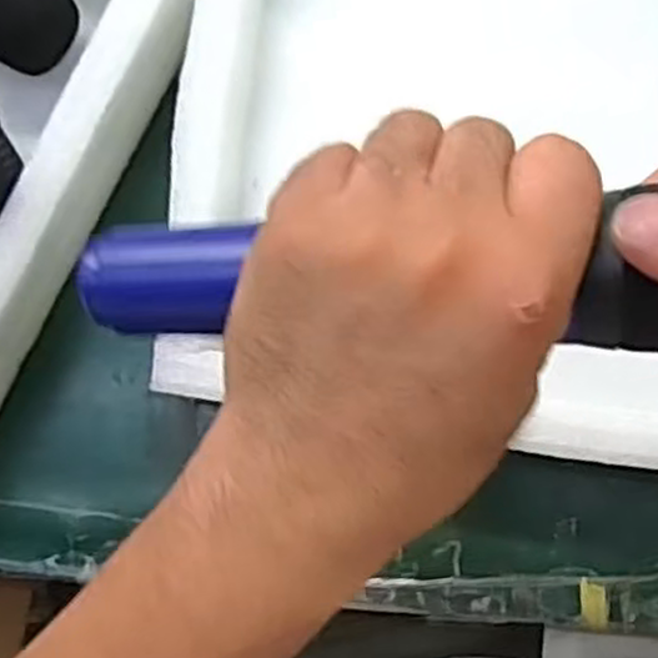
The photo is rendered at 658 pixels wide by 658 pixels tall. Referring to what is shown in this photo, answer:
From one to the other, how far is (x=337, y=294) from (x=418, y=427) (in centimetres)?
3.9

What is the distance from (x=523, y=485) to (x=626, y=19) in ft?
0.679

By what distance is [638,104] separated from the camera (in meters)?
0.411

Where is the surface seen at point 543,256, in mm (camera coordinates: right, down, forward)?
(52, -17, 226)

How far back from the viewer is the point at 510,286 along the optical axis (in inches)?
8.77

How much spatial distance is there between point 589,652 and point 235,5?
353 mm

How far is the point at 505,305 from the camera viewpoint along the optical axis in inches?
8.74

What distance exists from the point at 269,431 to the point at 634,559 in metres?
0.219

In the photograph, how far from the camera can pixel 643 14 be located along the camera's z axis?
414 millimetres

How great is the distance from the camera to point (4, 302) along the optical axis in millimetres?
419

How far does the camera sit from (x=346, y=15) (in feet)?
1.446

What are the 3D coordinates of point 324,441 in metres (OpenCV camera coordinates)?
(-0.001, 0.029, 0.238)

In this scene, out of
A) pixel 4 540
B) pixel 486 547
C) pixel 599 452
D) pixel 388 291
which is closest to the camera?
pixel 388 291

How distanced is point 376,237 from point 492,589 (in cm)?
22.4

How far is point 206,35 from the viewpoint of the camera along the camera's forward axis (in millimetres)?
422

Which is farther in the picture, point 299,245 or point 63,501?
point 63,501

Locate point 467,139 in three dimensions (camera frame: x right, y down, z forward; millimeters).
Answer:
(36, -48, 245)

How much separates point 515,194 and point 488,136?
2.0cm

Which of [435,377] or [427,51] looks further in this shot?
[427,51]

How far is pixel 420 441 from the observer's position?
0.234 metres

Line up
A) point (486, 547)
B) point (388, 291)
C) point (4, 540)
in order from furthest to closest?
point (4, 540)
point (486, 547)
point (388, 291)

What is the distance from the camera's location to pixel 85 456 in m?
0.451

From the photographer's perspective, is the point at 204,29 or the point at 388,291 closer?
the point at 388,291
